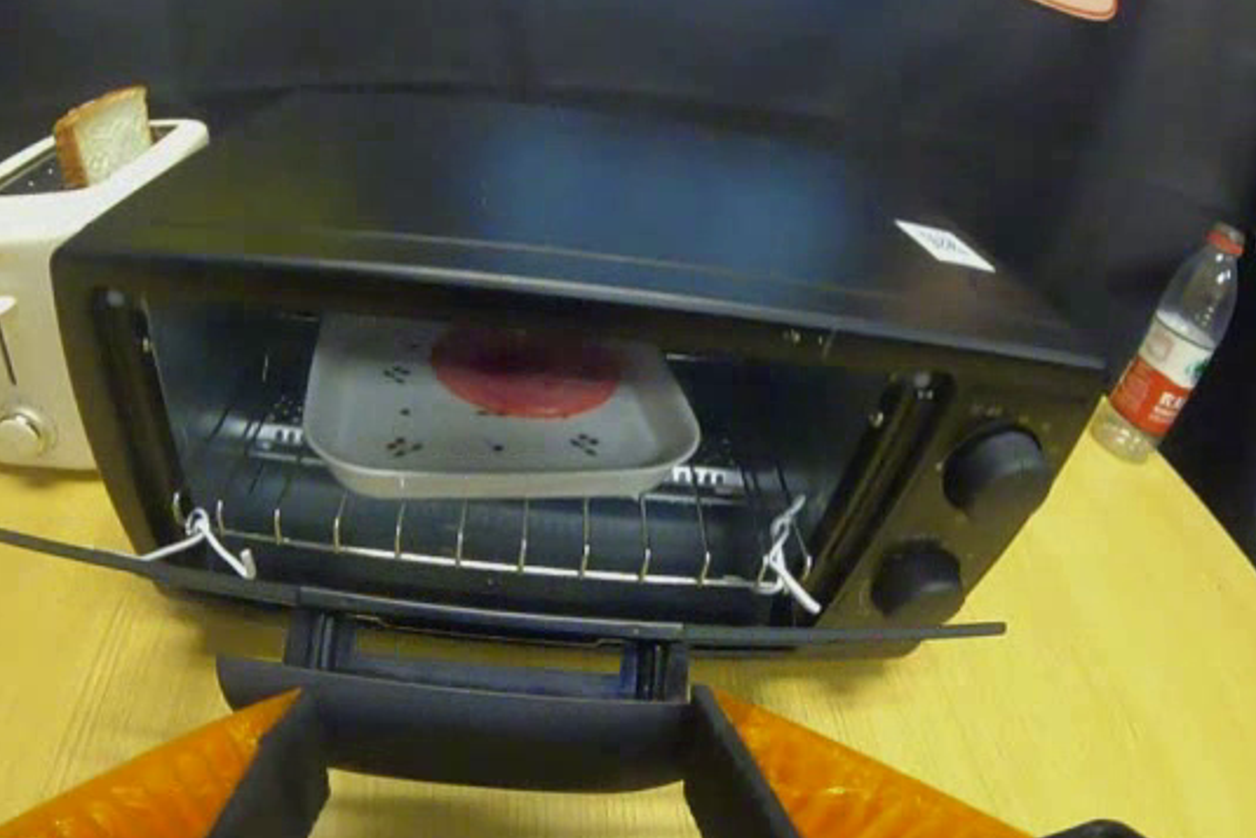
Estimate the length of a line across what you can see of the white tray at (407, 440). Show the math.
True size ≈ 14.3 cm
Opposite edges: (306, 403), (697, 431)
Size in the image = √((697 − 306)² + (431 − 403)²) = 392 px
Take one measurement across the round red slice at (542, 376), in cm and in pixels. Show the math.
True size ≈ 7.4 cm
Opposite edges: (434, 366), (618, 384)
Size in the image = √((618 − 434)² + (384 − 366)²) = 185 px
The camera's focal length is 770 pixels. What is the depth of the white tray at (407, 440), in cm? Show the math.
Distance from the camera = focal length × true size ÷ size in the image = 770 × 14.3 ÷ 392 = 28.1 cm
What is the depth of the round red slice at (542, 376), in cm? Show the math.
Distance from the camera = focal length × true size ÷ size in the image = 770 × 7.4 ÷ 185 = 30.8 cm
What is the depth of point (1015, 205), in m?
0.678
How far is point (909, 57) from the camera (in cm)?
58.4
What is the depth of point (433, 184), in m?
0.216
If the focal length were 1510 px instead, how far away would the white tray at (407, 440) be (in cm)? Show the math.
Distance from the camera = focal length × true size ÷ size in the image = 1510 × 14.3 ÷ 392 = 55.1 cm
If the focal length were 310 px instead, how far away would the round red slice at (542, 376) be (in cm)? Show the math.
Distance from the camera = focal length × true size ÷ size in the image = 310 × 7.4 ÷ 185 = 12.4 cm
